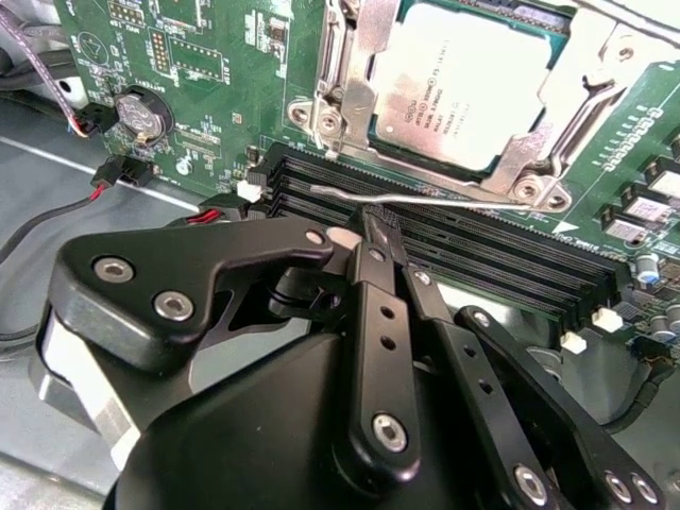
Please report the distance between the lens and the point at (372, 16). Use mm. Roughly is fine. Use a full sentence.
From where the picture was taken, the point at (372, 16) is about 112 millimetres away.
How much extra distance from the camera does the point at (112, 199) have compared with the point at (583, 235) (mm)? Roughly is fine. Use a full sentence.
Taking the point at (583, 235) as the reference, the point at (112, 199) is farther away by 47 millimetres.
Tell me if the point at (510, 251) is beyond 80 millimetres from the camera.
yes
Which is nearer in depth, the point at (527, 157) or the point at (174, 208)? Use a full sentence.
Weighing the point at (527, 157) against the point at (174, 208) for camera distance, the nearer is the point at (527, 157).
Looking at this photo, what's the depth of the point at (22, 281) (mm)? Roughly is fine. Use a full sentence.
The point at (22, 281) lies at roughly 167 millimetres from the camera.
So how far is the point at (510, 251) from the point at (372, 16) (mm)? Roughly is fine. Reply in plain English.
Straight-line distance, the point at (510, 251) to the point at (372, 16): 99 millimetres.
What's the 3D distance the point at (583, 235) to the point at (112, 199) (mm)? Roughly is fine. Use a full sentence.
The real-world distance between the point at (583, 235) and the point at (112, 199) is approximately 202 millimetres.
